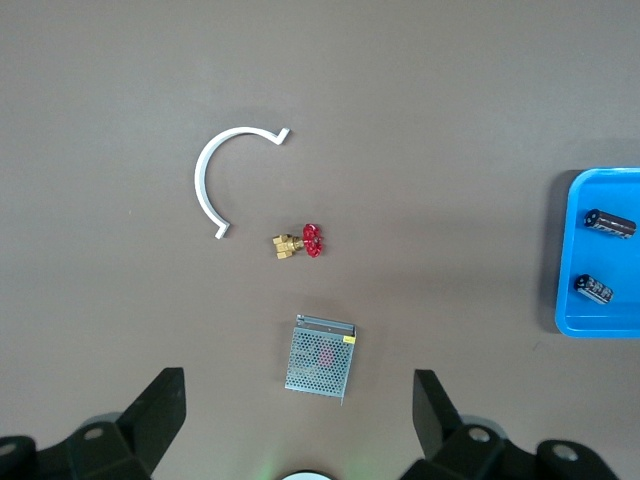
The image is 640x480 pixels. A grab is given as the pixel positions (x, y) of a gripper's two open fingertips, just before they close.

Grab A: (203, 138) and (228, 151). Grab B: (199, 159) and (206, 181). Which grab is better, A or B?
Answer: A

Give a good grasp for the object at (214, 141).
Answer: [[199, 148], [216, 159]]

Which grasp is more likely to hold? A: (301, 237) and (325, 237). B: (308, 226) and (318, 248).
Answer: A

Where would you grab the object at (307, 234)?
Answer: [[302, 241], [323, 236]]

